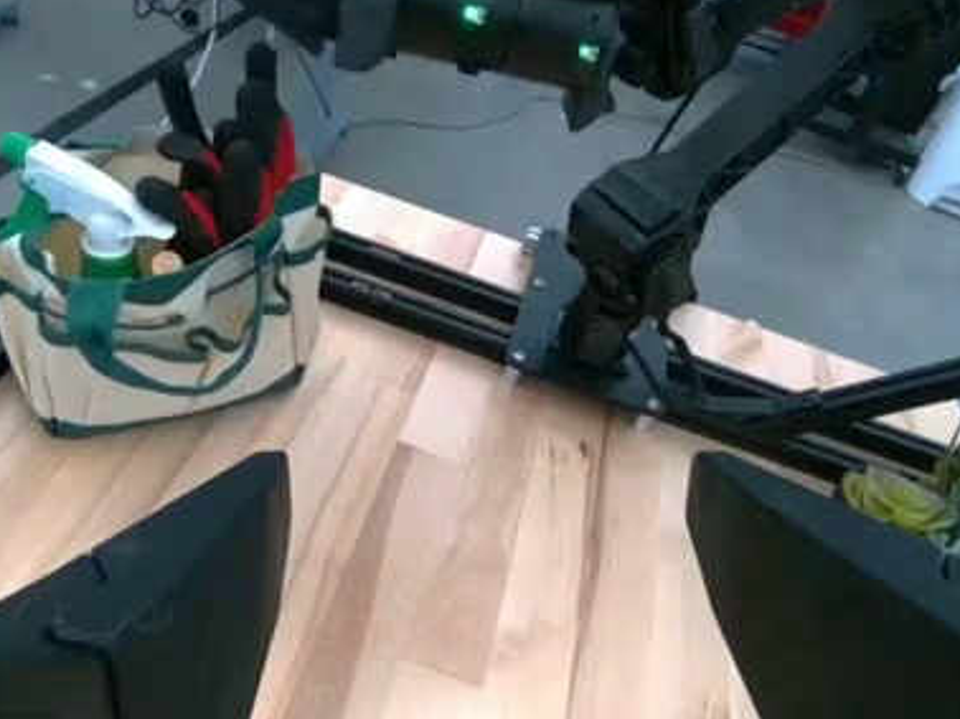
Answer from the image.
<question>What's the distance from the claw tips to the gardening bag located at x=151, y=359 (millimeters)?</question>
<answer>The gardening bag located at x=151, y=359 sits 361 millimeters from the gripper's fingertips.</answer>
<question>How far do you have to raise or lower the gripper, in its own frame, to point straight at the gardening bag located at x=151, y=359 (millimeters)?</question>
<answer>The gripper's vertical error to the gardening bag located at x=151, y=359, expressed in its own frame, is 96 millimeters down.</answer>
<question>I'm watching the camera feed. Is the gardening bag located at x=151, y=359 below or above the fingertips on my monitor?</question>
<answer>In the frame, the gardening bag located at x=151, y=359 is above the fingertips.</answer>
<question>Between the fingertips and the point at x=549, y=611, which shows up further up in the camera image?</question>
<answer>The fingertips are further up in the camera image.</answer>
